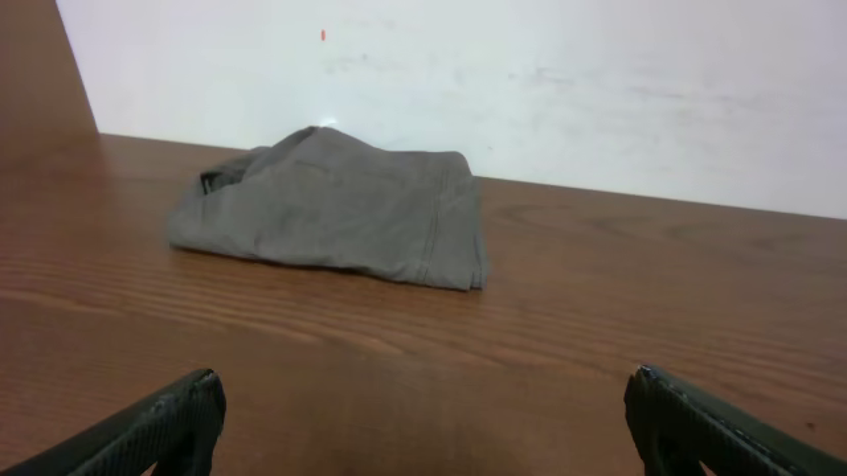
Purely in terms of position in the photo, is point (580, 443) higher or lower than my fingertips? Lower
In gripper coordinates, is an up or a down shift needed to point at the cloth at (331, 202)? Down
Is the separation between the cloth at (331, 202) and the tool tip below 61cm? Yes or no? Yes
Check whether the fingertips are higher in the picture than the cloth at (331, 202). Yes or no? No
